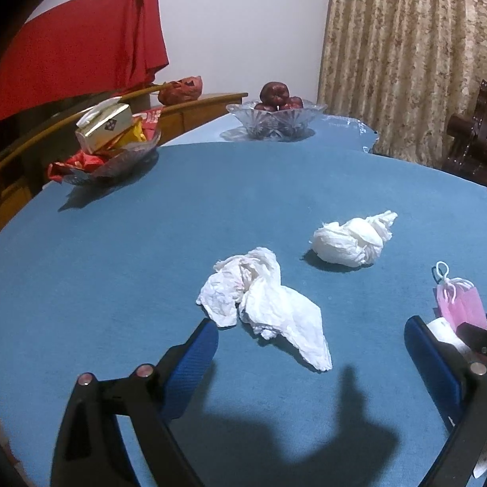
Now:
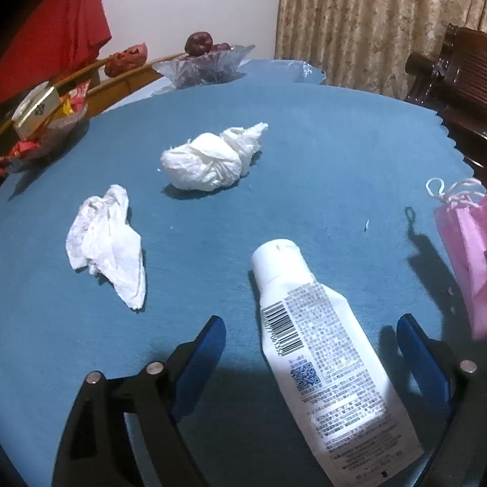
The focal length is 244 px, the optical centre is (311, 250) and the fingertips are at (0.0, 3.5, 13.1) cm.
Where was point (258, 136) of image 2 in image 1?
[391, 224]
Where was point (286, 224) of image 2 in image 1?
[419, 300]
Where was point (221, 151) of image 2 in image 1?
[373, 237]
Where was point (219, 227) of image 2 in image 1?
[372, 301]
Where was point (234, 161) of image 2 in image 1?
[380, 246]
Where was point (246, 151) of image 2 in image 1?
[387, 238]
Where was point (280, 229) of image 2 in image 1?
[416, 304]
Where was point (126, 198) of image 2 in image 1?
[277, 263]
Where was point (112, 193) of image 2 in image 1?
[259, 255]
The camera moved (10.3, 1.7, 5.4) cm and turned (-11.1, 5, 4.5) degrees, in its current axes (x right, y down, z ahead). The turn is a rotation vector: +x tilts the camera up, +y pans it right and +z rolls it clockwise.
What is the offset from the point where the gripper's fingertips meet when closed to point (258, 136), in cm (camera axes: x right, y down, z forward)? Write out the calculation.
In image 1: (391, 224)
Lens distortion: too large to triangulate
Depth ≈ 19.0 cm
Right of the camera ≈ -4.6 cm
Down from the camera ≈ -9.8 cm
Offset = (right, down, depth) − fingertips = (-4.6, -9.8, 19.0) − (0.0, 3.5, 13.1) = (-4.6, -13.3, 5.9) cm
If I closed now, would that point be between the fingertips? no
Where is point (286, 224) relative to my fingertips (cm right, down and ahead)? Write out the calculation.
In image 1: (419, 300)
Lens distortion: too large to triangulate
Depth ≈ 17.1 cm
Right of the camera = (x − centre x) × depth ÷ focal length = (286 − 311) × 17.1 ÷ 244 = -1.8 cm
Down from the camera = (y − centre y) × depth ÷ focal length = (224 − 250) × 17.1 ÷ 244 = -1.8 cm
Offset = (right, down, depth) − fingertips = (-1.8, -1.8, 17.1) − (0.0, 3.5, 13.1) = (-1.8, -5.3, 4.0) cm
If I closed now, would that point be between the fingertips? no
